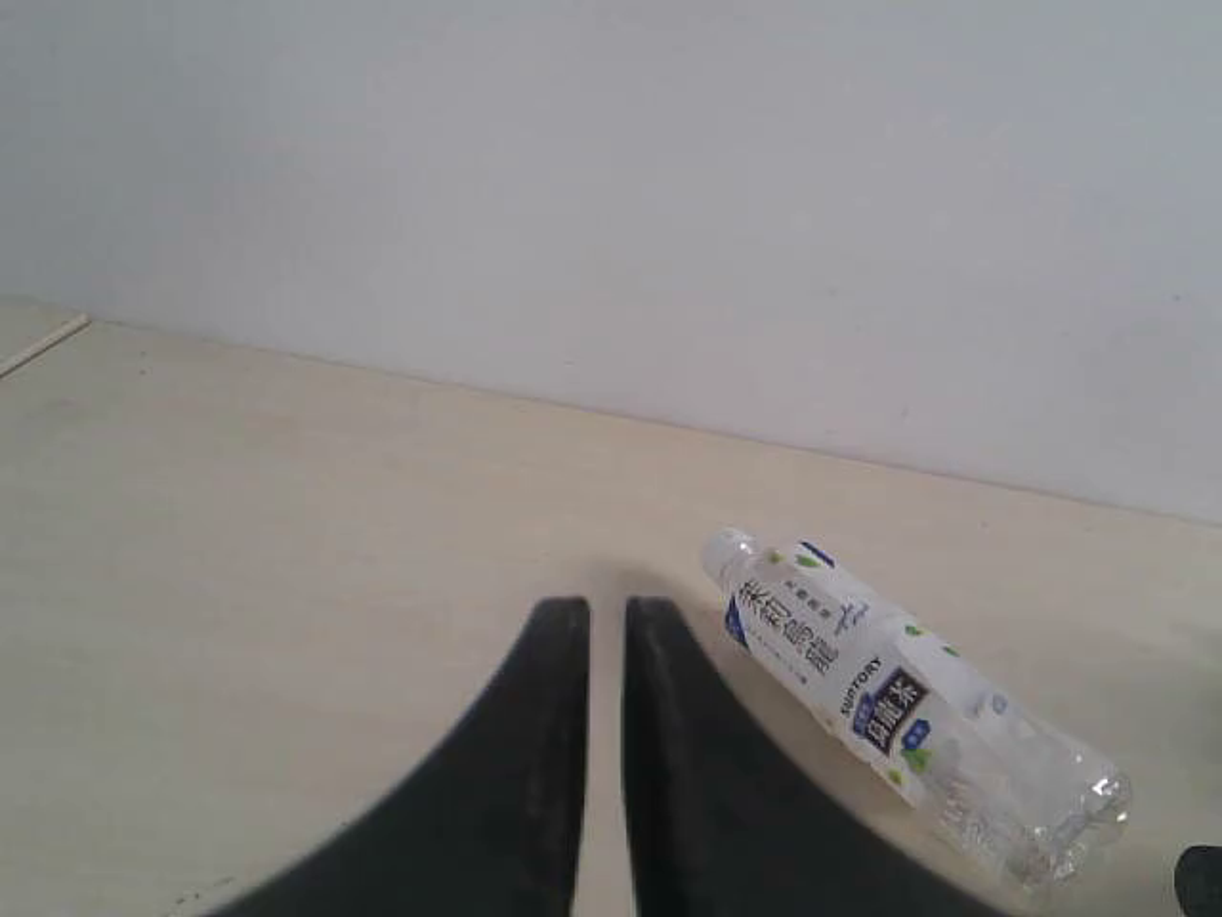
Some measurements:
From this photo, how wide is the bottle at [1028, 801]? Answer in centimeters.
Approx. 6.0 centimeters
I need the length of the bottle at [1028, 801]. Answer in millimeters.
Approx. 212 millimeters
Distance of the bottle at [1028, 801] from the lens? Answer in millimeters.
Approx. 345 millimeters
